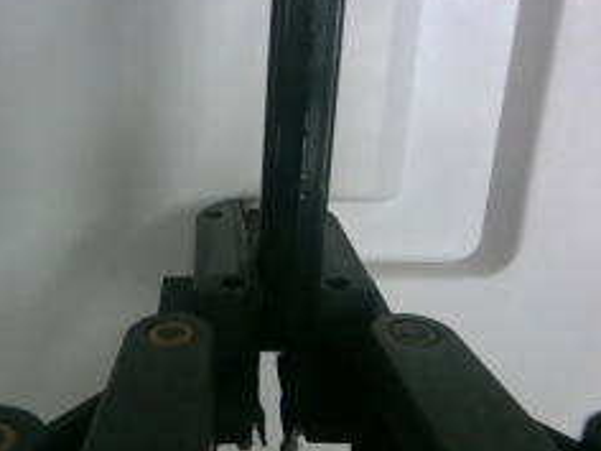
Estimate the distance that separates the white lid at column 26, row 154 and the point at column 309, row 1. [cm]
Around 8.7 cm.
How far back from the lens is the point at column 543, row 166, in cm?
Around 17.2 cm.
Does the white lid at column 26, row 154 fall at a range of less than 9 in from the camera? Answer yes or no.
Yes.
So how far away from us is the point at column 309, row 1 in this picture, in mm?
Around 74 mm.
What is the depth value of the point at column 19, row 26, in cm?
Around 11.6 cm.
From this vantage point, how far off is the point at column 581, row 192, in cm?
Around 17.8 cm.
